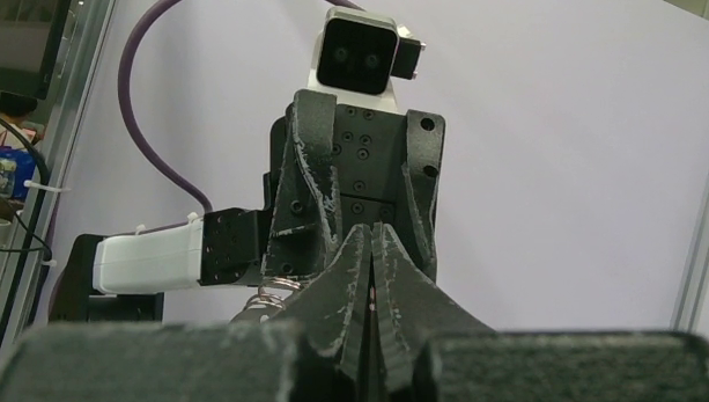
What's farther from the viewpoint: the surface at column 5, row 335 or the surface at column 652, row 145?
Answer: The surface at column 652, row 145.
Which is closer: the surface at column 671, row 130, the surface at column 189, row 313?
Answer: The surface at column 189, row 313.
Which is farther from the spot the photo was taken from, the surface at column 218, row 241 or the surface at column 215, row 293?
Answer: The surface at column 215, row 293.
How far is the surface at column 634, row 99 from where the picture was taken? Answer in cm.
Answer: 80.8 cm.
